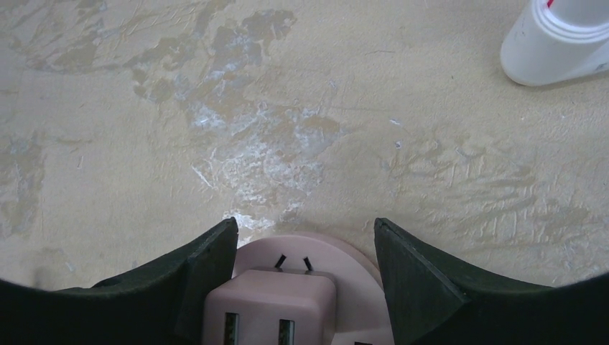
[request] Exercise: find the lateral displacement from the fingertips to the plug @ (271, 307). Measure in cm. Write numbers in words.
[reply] left by one centimetre
